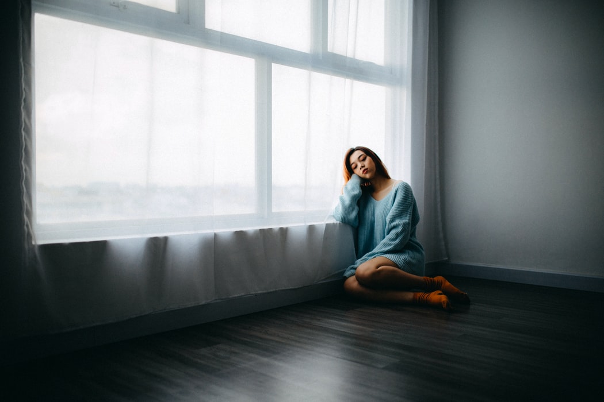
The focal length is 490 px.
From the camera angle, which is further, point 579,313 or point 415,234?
point 415,234

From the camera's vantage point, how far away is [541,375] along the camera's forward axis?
5.21 feet

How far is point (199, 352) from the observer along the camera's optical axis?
1.84m

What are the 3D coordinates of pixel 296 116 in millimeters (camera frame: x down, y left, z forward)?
(-456, 29, 2623)

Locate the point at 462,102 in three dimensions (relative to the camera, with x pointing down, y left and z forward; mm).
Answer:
(-733, -1195, 3623)

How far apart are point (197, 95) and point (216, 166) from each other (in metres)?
0.33

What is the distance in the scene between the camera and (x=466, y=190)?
3596 mm

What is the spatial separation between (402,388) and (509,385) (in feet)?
1.10

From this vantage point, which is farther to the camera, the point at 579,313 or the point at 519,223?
the point at 519,223

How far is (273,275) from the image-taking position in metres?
2.52

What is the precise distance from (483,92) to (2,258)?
3125mm

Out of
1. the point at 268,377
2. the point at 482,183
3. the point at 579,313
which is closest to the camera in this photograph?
the point at 268,377

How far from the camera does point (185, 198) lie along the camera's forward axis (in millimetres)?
2135

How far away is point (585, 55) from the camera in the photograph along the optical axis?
9.97 ft

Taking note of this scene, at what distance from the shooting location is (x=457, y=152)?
12.0ft

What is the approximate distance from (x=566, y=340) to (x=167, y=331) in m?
1.67

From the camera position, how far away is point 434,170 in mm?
3668

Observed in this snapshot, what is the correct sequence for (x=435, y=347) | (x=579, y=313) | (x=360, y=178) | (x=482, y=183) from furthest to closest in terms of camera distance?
1. (x=482, y=183)
2. (x=360, y=178)
3. (x=579, y=313)
4. (x=435, y=347)

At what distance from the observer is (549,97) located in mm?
3186

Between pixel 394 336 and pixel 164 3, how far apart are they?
1.74 m

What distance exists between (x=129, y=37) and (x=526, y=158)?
2.60 meters

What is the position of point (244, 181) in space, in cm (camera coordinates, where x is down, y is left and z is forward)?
(-9, 28, 238)

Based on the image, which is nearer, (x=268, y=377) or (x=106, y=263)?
(x=268, y=377)
